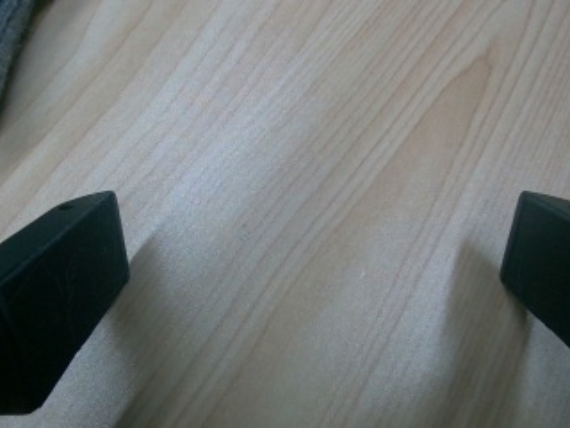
Estimate how far point (52, 271) lies from point (221, 225) in the physical scene. I need it in m. Format: JSON
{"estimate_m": 0.045}
How far does point (421, 257) lie from the point of view of this shot (m)? Format: JSON
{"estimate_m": 0.098}
Depth of point (52, 271) from the viewer (m)? Format: JSON
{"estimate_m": 0.061}
Let me know the depth of point (221, 225). I need it in m. Format: JSON
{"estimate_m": 0.100}
Give the depth of point (476, 104) relative to the camera. I need it in m. Format: JSON
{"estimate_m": 0.117}
farther from camera: point (173, 20) than point (145, 364)? Format: JSON
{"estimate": true}
